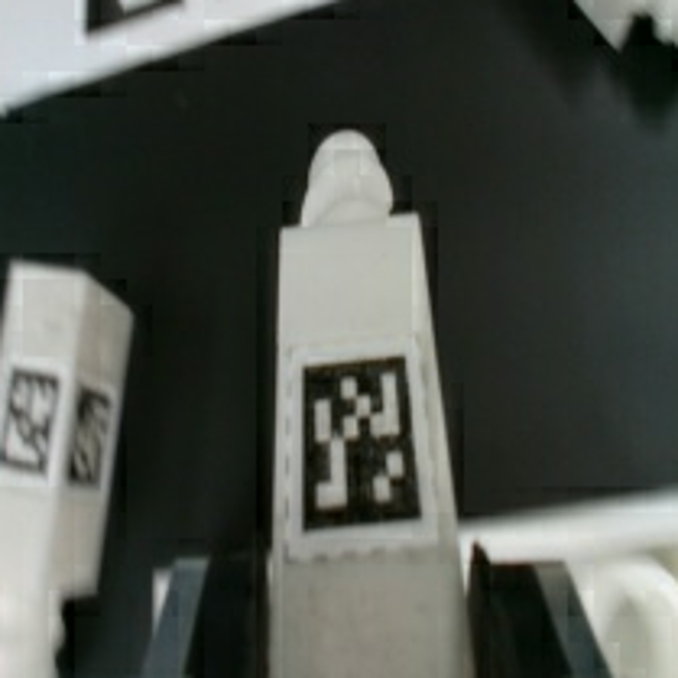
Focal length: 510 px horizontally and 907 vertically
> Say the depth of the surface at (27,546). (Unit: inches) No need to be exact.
7in
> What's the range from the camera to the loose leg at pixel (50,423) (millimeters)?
175mm
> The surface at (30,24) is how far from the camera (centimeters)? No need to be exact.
24cm
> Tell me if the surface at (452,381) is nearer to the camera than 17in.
yes
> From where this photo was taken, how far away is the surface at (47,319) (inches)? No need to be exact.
7in
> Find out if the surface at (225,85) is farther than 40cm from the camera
no
